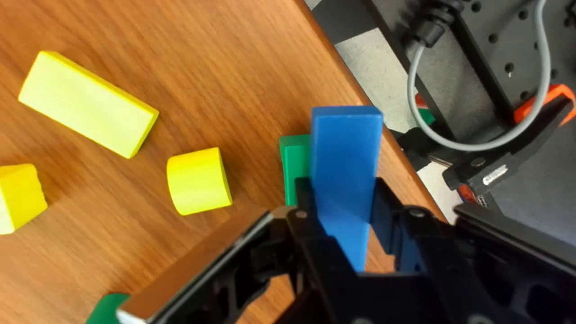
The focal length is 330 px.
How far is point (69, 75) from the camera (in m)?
0.177
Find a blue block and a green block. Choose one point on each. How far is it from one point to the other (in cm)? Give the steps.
Blue block: at (346, 148), depth ≈ 15.2 cm
Green block: at (294, 168), depth ≈ 17.3 cm
Offset across the image ≈ 2.5 cm
Depth offset = 17.3 - 15.2 = 2.1 cm
Distance = √(offset across the image² + depth offset²) = √(2.5² + 2.1²) = 3.3 cm
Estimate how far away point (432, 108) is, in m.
0.274
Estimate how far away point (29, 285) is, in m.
0.219
